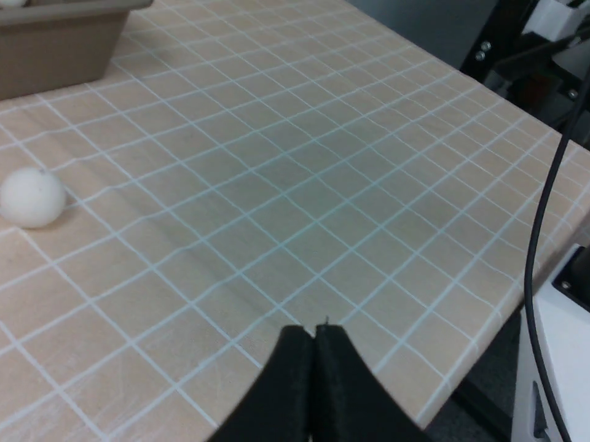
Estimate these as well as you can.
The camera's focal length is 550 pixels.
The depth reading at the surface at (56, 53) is 45 cm.
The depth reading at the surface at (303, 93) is 62 cm.
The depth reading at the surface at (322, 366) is 10 cm.
